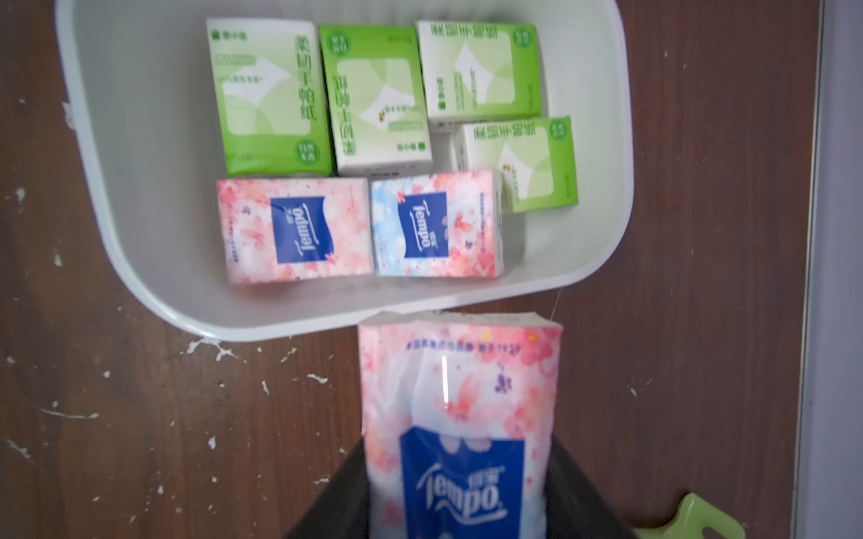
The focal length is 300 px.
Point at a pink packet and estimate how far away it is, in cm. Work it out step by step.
Pixel: (460, 400)
Opposite edges: (362, 425), (553, 425)
Span in pixels = 553 - 362 = 191 px
Actual span ≈ 4.4 cm
Distance from the camera = focal length × actual span / span in pixels = 300 × 4.4 / 191 = 6.9 cm
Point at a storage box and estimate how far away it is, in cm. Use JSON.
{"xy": [140, 186], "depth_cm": 14.0}
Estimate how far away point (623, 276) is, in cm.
25.9
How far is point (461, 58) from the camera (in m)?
0.18
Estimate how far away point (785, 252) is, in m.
0.30
